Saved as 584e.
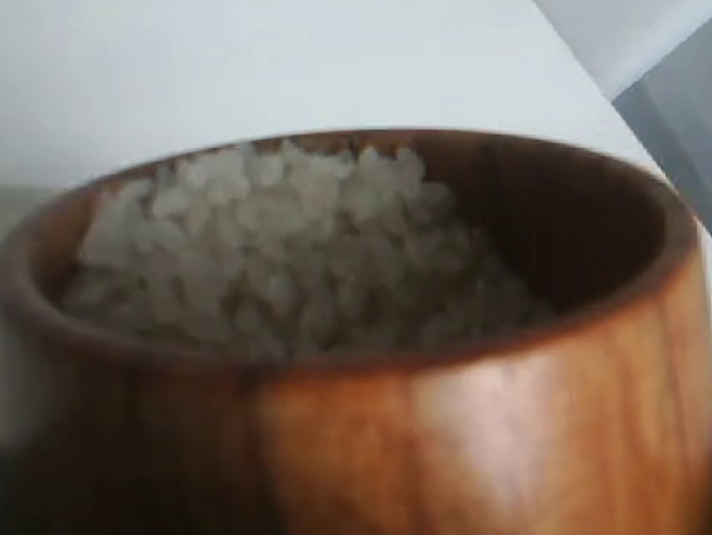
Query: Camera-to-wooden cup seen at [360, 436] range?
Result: 61mm.
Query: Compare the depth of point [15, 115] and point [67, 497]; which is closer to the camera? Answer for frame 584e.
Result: Point [67, 497].
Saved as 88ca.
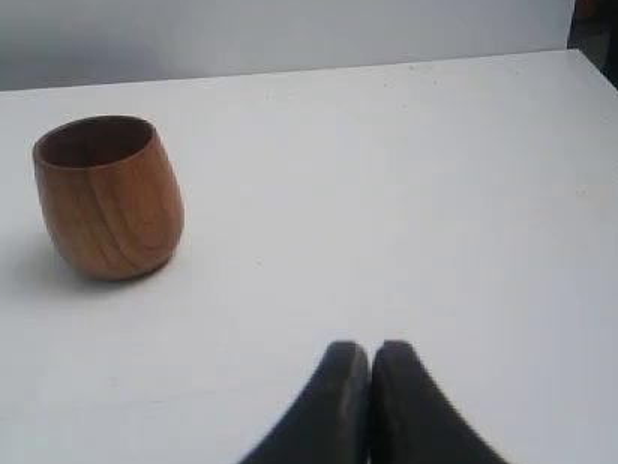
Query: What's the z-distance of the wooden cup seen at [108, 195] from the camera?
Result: 399mm.
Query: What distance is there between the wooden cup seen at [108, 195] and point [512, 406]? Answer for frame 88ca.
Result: 231mm.
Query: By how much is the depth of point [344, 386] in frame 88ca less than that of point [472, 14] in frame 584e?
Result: 279mm.
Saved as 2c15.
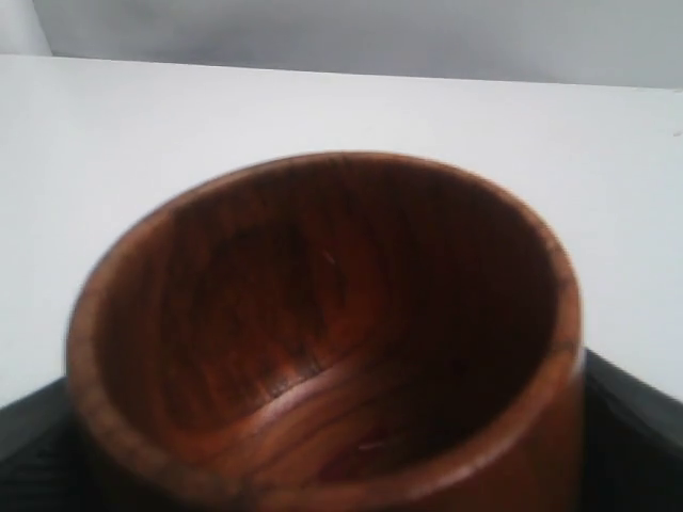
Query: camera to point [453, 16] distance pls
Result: 331mm.
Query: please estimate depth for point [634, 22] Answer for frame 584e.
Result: 381mm.
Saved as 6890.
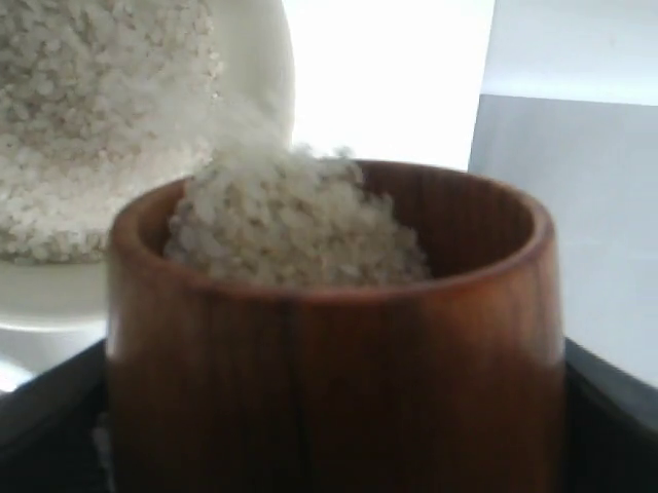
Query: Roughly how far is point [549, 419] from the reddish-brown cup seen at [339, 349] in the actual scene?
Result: 40mm.
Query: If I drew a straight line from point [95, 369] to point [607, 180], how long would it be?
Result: 382mm.
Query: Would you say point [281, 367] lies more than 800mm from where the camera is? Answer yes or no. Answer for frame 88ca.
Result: No.
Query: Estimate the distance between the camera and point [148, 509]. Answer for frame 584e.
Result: 66mm.
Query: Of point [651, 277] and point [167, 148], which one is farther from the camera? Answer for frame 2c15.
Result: Point [167, 148].
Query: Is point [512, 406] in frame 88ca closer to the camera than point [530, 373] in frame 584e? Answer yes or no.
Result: No.
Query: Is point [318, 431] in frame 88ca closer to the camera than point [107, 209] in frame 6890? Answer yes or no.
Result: Yes.
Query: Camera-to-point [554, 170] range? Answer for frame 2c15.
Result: 230mm.
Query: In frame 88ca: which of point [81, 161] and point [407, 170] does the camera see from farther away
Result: Point [407, 170].
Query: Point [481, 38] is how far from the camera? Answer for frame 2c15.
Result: 332mm.
